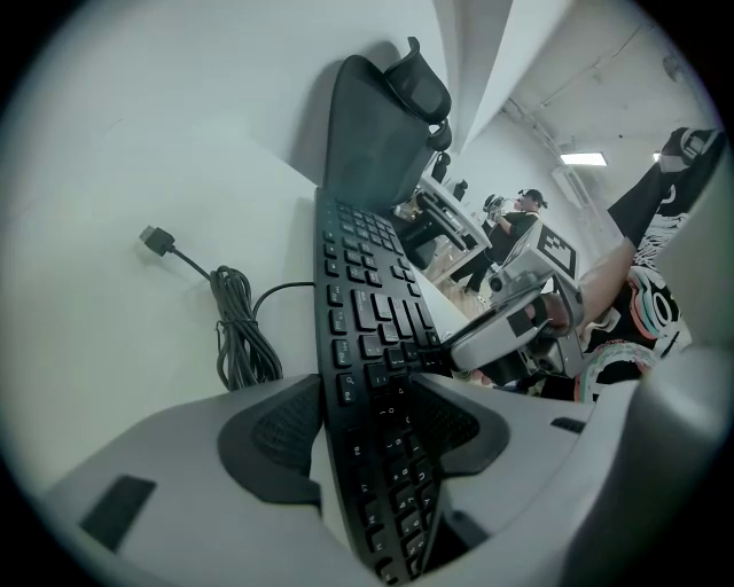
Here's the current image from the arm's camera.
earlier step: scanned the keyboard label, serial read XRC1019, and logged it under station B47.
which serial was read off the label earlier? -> XRC1019
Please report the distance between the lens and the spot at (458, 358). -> Approximately 0.124 m.
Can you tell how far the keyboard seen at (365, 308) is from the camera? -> That's 0.128 m.
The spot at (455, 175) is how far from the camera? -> Roughly 3.823 m.
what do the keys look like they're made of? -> they look like they're made of hard plastic.
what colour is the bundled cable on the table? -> the bundled cable is black.
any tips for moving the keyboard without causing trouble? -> grip it firmly by its edges and keep the attached cable from snagging.
